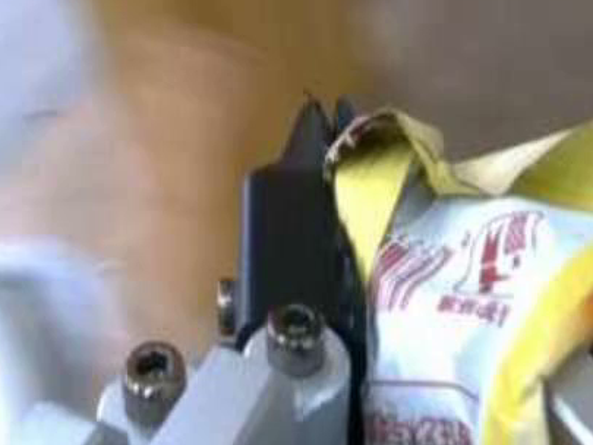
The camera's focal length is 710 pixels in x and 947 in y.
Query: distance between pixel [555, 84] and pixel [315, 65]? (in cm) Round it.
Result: ~31cm
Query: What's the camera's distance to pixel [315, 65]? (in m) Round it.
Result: Looks like 0.86m.
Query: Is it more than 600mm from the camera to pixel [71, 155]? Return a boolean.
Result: true
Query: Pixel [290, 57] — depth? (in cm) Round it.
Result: Around 82cm.
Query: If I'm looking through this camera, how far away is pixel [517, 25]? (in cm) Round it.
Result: About 102cm.
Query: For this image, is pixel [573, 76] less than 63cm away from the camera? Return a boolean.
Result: false
